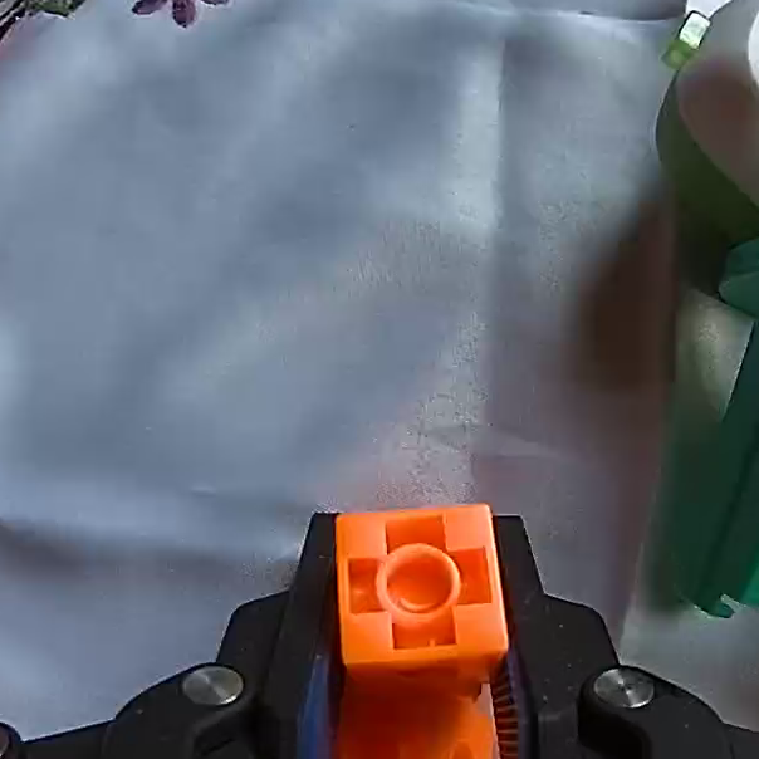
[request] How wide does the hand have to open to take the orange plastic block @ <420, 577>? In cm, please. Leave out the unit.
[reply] 2.0
